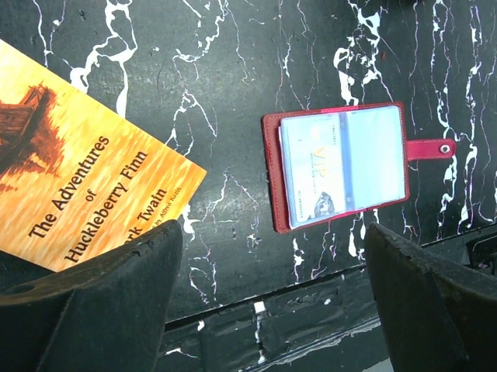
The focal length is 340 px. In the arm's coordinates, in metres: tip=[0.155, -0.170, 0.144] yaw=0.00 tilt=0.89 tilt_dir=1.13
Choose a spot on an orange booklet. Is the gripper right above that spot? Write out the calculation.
Orange booklet: at (69, 181)
Going straight down, the gripper lands at: (197, 197)
Offset right in the image ≈ -0.084 m
Offset up in the image ≈ 0.016 m
Image right, in the arm's axes = (cos(yaw), sin(yaw)) = (cos(0.00), sin(0.00)) = (1.000, 0.000)
Image up, in the arm's axes = (-sin(yaw), cos(yaw)) = (0.000, 1.000)
Move = offset right × image right + offset up × image up = -0.084 × (1.000, 0.000) + 0.016 × (0.000, 1.000) = (-0.084, 0.016) m
Goal = tip + move = (0.155, -0.170) + (-0.084, 0.016) = (0.071, -0.154) m
Distance to move = √((-0.084)² + 0.016²) = 0.086 m
Lined up (within 0.02 m)? 0.086 ≥ 0.02, so no
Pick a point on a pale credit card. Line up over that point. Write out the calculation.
Pale credit card: at (311, 132)
Going straight down, the gripper lands at: (197, 197)
Offset right in the image ≈ 0.099 m
Offset up in the image ≈ 0.053 m
Image right, in the arm's axes = (cos(yaw), sin(yaw)) = (cos(0.00), sin(0.00)) = (1.000, 0.000)
Image up, in the arm's axes = (-sin(yaw), cos(yaw)) = (0.000, 1.000)
Move = offset right × image right + offset up × image up = 0.099 × (1.000, 0.000) + 0.053 × (0.000, 1.000) = (0.099, 0.053) m
Goal = tip + move = (0.155, -0.170) + (0.099, 0.053) = (0.254, -0.117) m
Distance to move = √(0.099² + 0.053²) = 0.112 m
Lined up to begin with (within 0.02 m)? 0.112 ≥ 0.02, so no
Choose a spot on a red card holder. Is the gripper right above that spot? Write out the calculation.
Red card holder: at (424, 149)
Going straight down, the gripper lands at: (197, 197)
Offset right in the image ≈ 0.243 m
Offset up in the image ≈ 0.039 m
Image right, in the arm's axes = (cos(yaw), sin(yaw)) = (cos(0.00), sin(0.00)) = (1.000, 0.000)
Image up, in the arm's axes = (-sin(yaw), cos(yaw)) = (0.000, 1.000)
Move = offset right × image right + offset up × image up = 0.243 × (1.000, 0.000) + 0.039 × (0.000, 1.000) = (0.243, 0.039) m
Goal = tip + move = (0.155, -0.170) + (0.243, 0.039) = (0.398, -0.131) m
Distance to move = √(0.243² + 0.039²) = 0.246 m
Lined up (within 0.02 m)? 0.246 ≥ 0.02, so no
